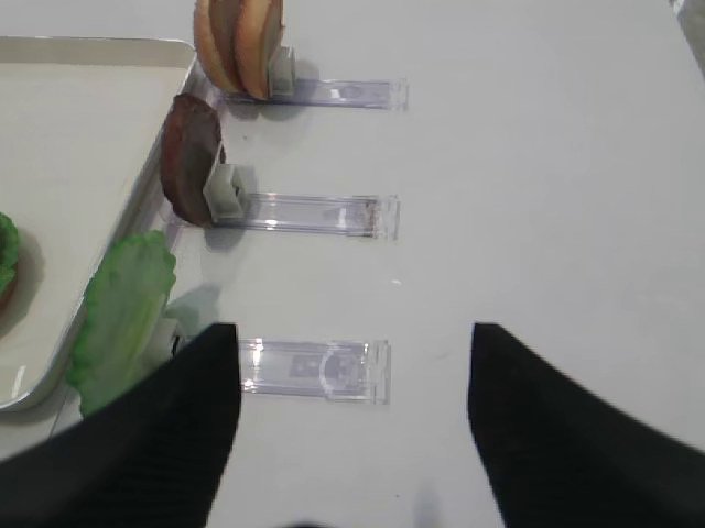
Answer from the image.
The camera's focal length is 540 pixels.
| closer: the lettuce at [123, 314] or the tray at [66, 198] | the lettuce |
| larger camera distance point [303, 430] or point [46, 64] | point [46, 64] |
| range delta point [304, 135] minus point [75, 243] | 6.7 centimetres |
| distance camera to point [463, 62] | 52.6 centimetres |
| point [376, 199] depth estimate | 42.5 centimetres |
